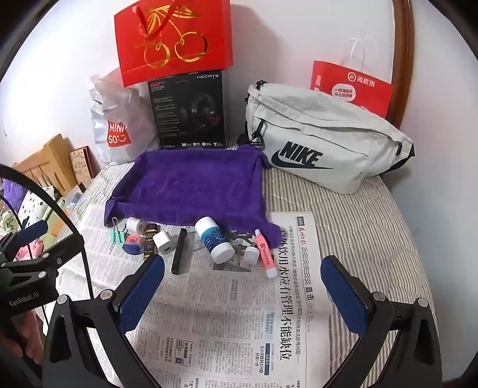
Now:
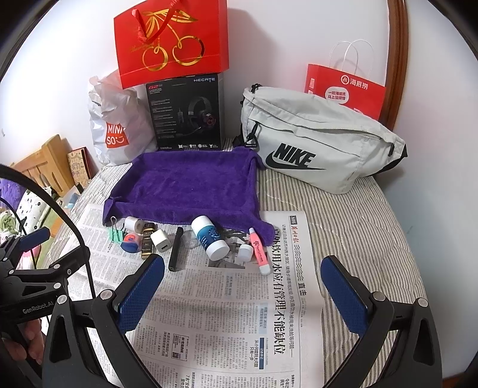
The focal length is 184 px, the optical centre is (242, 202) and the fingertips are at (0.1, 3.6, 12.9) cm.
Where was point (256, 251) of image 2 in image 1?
[263, 254]
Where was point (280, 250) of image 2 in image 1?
[287, 253]
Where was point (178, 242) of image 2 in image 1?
[181, 244]
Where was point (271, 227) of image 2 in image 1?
[277, 229]
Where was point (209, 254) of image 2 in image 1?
[214, 256]
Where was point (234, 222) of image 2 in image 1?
[239, 223]
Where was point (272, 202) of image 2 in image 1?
[278, 202]
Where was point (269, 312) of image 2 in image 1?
[276, 318]
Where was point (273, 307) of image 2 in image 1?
[280, 312]
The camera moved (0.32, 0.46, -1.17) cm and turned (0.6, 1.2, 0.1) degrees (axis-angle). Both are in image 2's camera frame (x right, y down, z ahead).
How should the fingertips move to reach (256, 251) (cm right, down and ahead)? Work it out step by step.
Same point in image 1: (263, 254)
Lens distortion: small
With the camera's turn undone = (263, 254) rotated by (-0.6, -1.2, -0.1) degrees = (259, 256)
Parallax in y = 256 - 251 = 5 px, too small to triangulate
Depth: about 28.9 cm
Right of the camera = (x - centre x) * depth / focal length = (256 - 242) * 28.9 / 184 = 2.2 cm
Down from the camera = (y - centre y) * depth / focal length = (251 - 202) * 28.9 / 184 = 7.7 cm
Offset = (right, down, depth) - fingertips = (2.2, 7.7, 28.9) - (0.1, 3.6, 12.9) = (2.1, 4.1, 16.0) cm
Would closing now pinch that exact spot? no
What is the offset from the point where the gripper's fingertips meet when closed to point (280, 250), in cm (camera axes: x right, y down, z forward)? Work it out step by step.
Same point in image 1: (287, 253)
Lens distortion: small
With the camera's turn undone = (287, 253) rotated by (-0.6, -1.2, -0.1) degrees = (283, 255)
Parallax in y = 255 - 250 = 5 px, too small to triangulate
Depth: about 30.1 cm
Right of the camera: about 6.3 cm
Down from the camera: about 8.1 cm
Offset = (right, down, depth) - fingertips = (6.3, 8.1, 30.1) - (0.1, 3.6, 12.9) = (6.2, 4.5, 17.2) cm
Would closing now pinch that exact spot? no
